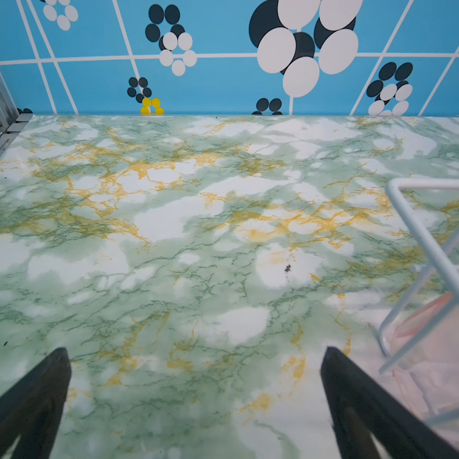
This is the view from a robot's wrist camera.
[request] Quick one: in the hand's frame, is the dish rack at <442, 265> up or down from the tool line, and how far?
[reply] Up 0.028 meters
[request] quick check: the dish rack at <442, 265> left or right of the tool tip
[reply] Right
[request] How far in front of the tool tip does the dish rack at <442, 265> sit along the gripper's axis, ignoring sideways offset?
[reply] 0.014 meters
